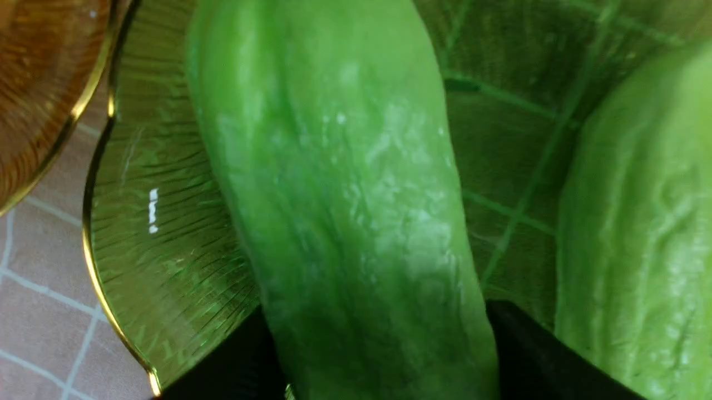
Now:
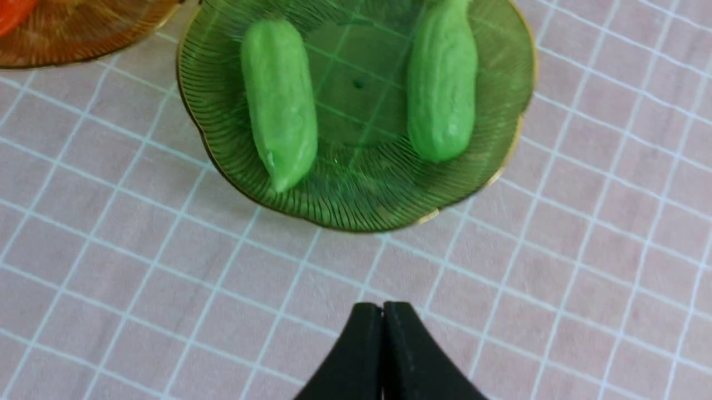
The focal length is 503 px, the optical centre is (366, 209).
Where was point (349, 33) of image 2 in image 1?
hidden
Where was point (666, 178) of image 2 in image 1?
out of view
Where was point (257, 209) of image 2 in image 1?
out of view
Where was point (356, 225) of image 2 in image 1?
out of view
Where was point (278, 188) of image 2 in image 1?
out of view
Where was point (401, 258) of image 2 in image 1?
out of view
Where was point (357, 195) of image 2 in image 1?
out of view
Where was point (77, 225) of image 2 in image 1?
out of view
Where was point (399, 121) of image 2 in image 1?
[532, 290]
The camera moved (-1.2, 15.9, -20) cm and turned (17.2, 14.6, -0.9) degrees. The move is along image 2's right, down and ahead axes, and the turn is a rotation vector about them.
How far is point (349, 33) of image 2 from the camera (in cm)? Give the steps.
Match in image 1: hidden, so can't triangulate
Depth ≈ 39.2 cm
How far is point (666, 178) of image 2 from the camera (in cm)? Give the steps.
Match in image 1: out of view, so can't triangulate
Depth ≈ 40.8 cm
